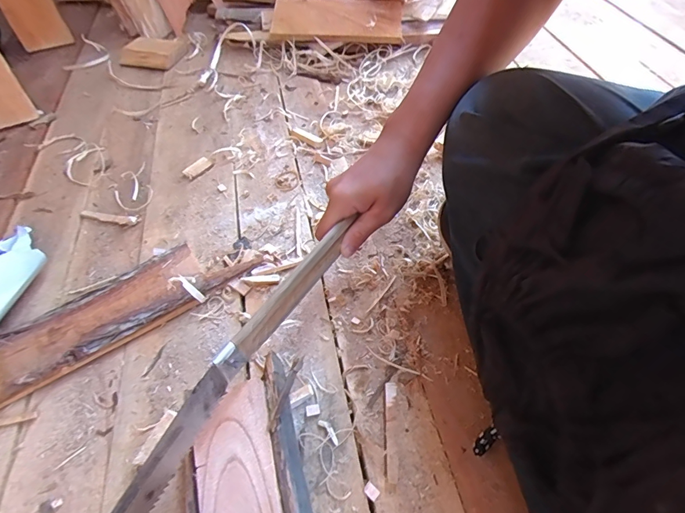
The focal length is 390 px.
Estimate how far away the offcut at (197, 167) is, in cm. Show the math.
Edges: (185, 177), (210, 159)
Physical span: about 4.6 cm
Span in the image = sqrt((210 - 185)^2 + (177 - 159)^2) = 31 px
Depth = focal length * physical span / span in the image = 390 * 4.6 / 31 = 57.9 cm
